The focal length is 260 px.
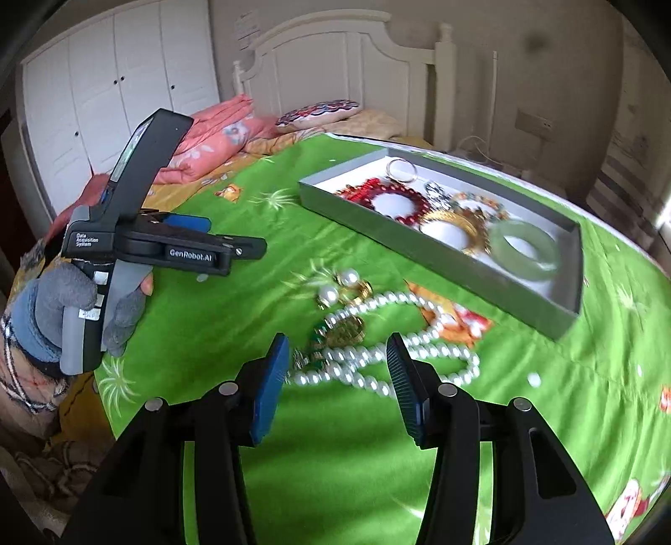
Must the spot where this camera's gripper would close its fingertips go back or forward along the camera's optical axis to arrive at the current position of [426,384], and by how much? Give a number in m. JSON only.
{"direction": "back", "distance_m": 0.051}

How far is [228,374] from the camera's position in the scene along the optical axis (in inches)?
5.75

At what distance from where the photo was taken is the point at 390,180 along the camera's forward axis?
11.62 inches

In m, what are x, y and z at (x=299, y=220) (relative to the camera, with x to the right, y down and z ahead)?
(-0.040, -0.059, 0.266)

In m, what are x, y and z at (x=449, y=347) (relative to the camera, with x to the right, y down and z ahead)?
(0.070, 0.044, 0.147)

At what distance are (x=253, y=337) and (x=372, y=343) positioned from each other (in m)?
0.080

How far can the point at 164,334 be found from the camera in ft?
0.558

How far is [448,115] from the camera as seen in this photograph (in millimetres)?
823

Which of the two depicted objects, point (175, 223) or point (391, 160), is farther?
point (391, 160)

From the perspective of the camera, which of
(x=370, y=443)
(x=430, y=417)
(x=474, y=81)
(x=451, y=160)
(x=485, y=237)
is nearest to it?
(x=430, y=417)

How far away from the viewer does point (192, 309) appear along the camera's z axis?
0.618 ft

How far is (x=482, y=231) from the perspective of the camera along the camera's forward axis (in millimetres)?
215

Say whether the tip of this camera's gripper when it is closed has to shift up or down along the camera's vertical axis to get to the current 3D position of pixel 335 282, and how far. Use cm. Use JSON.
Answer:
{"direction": "up", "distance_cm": 3.3}

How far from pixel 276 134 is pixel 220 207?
36.47 inches

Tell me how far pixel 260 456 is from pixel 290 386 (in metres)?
0.046

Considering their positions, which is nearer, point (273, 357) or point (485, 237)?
point (273, 357)

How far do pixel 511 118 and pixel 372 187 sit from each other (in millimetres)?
902

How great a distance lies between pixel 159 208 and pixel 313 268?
88.2 cm

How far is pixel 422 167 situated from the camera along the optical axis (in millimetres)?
322

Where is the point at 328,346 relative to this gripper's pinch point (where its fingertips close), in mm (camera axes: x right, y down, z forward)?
(-6, 6, 24)

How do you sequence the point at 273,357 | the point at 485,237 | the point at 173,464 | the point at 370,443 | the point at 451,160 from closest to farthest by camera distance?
the point at 173,464 → the point at 273,357 → the point at 370,443 → the point at 485,237 → the point at 451,160

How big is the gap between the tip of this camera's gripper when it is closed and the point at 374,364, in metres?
0.031

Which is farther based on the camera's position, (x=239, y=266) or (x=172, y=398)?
(x=239, y=266)

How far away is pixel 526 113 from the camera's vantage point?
0.625m

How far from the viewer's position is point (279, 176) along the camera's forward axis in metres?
0.359

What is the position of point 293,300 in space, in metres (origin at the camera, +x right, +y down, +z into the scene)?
(-0.032, 0.017, 0.187)

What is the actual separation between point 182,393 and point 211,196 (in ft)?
0.965
